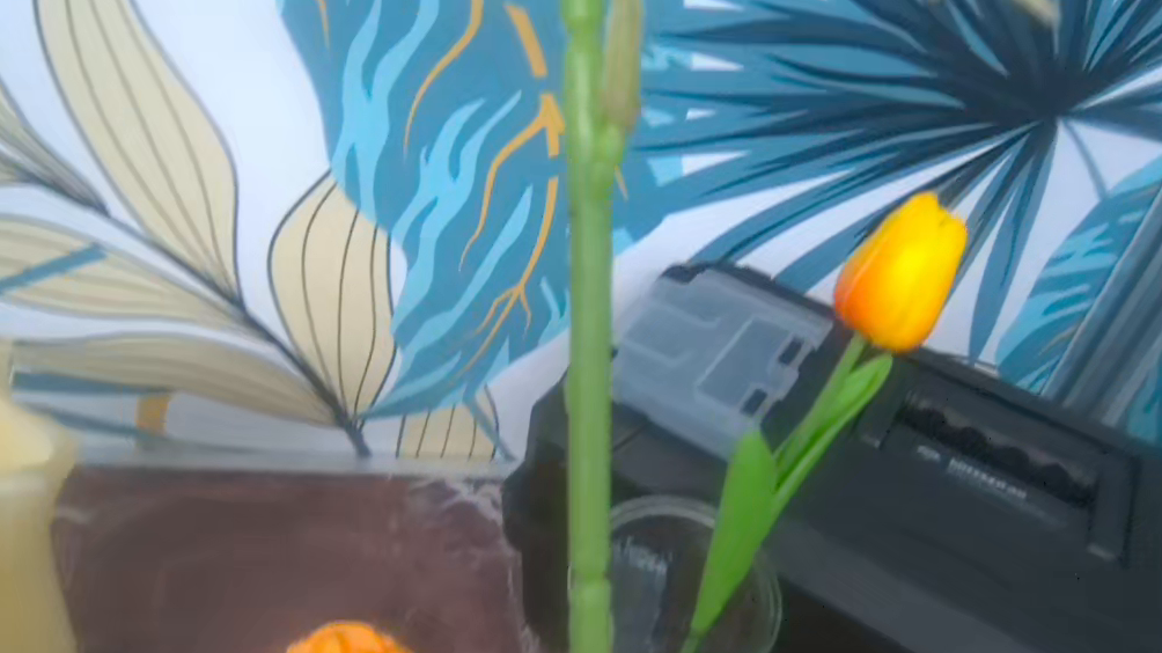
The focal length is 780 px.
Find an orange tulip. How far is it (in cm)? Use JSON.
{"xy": [901, 276], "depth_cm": 23.7}
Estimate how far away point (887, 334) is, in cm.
24.3
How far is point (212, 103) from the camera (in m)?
0.447
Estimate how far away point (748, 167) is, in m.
0.487
